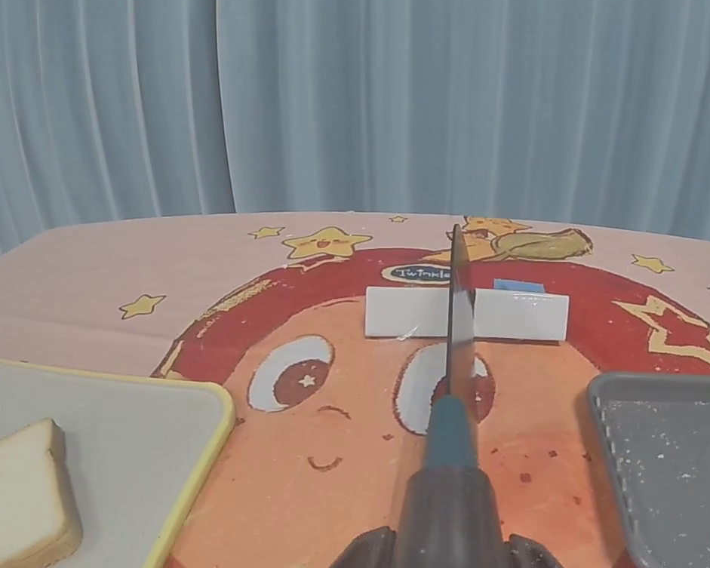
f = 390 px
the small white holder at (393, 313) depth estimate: 22.1 cm
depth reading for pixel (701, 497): 9.4 cm
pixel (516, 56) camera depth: 73.2 cm
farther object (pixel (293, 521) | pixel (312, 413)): pixel (312, 413)
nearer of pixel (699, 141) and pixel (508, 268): pixel (508, 268)
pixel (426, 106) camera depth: 83.3 cm
